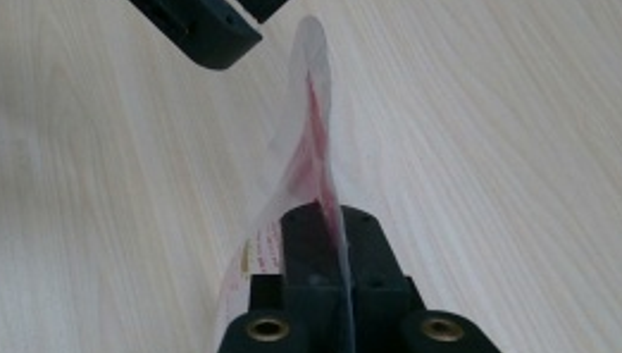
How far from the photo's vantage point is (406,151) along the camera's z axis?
1.176 feet

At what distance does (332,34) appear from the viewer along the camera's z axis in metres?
0.395

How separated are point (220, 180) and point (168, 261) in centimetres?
6.2

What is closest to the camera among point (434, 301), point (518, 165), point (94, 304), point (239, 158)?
point (94, 304)

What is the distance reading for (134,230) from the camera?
0.306 m

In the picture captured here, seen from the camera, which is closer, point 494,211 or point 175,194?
point 175,194

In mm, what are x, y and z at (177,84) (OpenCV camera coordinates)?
(-92, -62, 355)

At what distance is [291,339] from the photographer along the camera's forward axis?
68 millimetres

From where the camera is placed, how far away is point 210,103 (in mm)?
352

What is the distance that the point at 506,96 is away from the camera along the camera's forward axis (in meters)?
0.392

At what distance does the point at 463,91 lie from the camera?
1.271ft

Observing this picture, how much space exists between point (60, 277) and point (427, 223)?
0.746 ft

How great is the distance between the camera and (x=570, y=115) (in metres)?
0.392

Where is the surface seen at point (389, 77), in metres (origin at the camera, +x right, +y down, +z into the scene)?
(0.056, -0.071, 0.384)

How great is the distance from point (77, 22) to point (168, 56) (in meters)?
0.070

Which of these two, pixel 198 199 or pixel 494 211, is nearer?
pixel 198 199

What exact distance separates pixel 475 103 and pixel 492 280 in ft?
0.428
